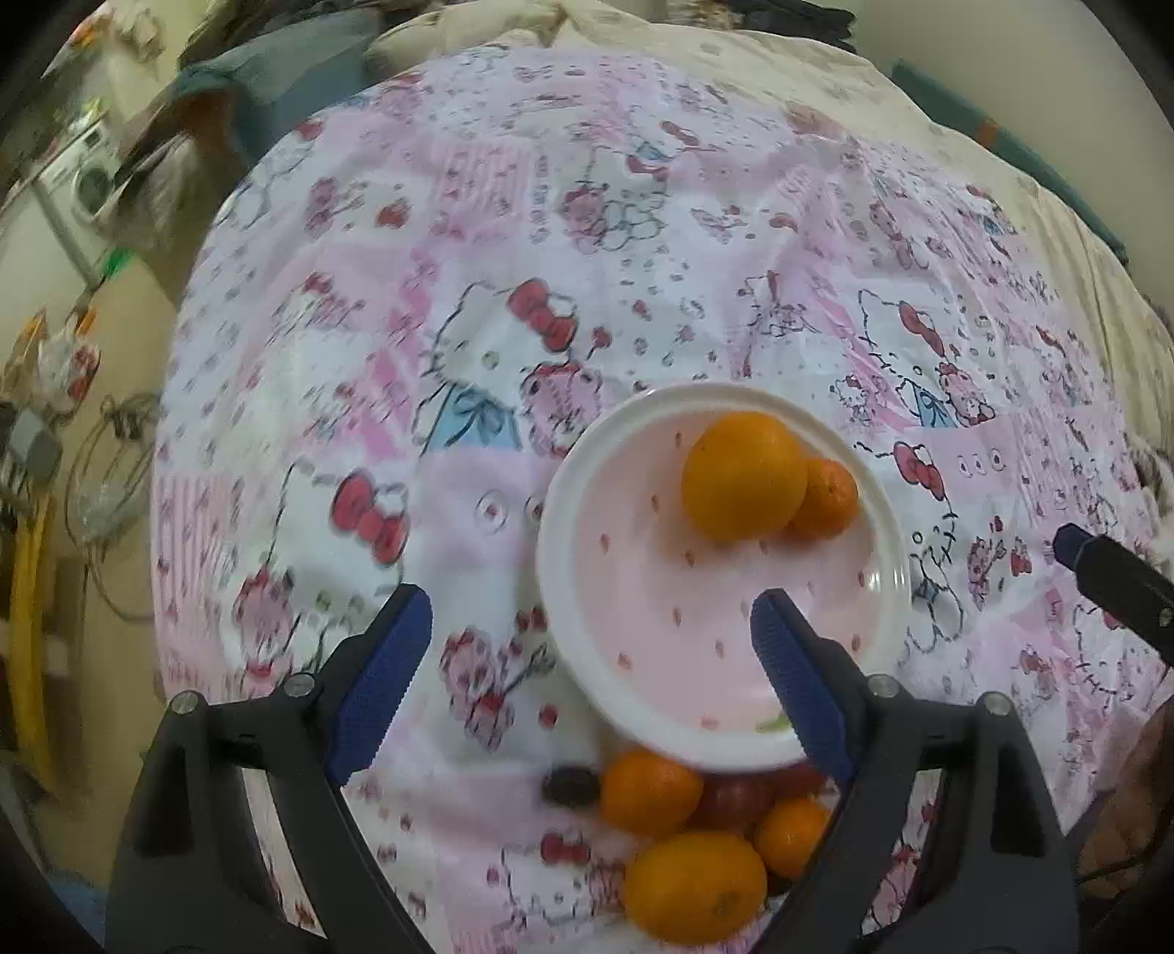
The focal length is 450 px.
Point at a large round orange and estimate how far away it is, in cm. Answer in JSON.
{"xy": [743, 478], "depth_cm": 19.2}
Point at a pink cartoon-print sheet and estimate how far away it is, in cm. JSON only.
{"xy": [495, 246], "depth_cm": 30.1}
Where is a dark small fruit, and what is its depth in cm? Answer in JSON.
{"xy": [572, 787], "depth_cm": 15.4}
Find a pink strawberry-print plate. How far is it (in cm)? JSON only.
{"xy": [646, 604], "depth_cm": 20.8}
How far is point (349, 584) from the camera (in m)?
0.18
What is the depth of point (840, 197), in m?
0.36
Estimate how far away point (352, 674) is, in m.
0.07
